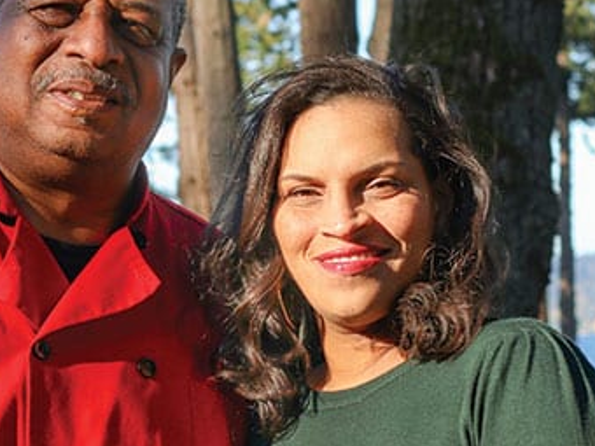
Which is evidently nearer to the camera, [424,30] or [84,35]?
[84,35]

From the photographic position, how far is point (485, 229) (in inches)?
117

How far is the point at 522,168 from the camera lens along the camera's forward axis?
17.3 feet

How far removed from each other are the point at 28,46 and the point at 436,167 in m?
0.80

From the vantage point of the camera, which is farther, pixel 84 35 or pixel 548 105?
pixel 548 105

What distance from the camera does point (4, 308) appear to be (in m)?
2.67

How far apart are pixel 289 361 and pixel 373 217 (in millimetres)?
362

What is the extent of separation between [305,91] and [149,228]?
1.35ft

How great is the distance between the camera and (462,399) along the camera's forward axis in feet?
8.79

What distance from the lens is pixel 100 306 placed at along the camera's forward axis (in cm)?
276

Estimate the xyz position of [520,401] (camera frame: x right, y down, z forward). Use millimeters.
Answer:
(363, 291, 2528)

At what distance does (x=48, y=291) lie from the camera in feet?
9.01

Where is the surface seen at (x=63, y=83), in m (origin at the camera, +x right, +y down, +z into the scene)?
(-0.42, -0.25, 2.79)

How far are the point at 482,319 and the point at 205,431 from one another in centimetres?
57

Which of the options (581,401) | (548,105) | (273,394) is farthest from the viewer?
(548,105)

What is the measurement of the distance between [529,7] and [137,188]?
8.34 ft

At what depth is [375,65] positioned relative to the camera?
118 inches

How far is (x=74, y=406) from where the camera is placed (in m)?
2.70

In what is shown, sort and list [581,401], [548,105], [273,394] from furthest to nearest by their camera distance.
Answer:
[548,105]
[273,394]
[581,401]

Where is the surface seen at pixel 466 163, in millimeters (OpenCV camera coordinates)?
(323, -114, 2981)

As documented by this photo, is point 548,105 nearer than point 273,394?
No

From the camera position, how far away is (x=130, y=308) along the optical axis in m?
2.82

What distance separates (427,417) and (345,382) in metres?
0.29
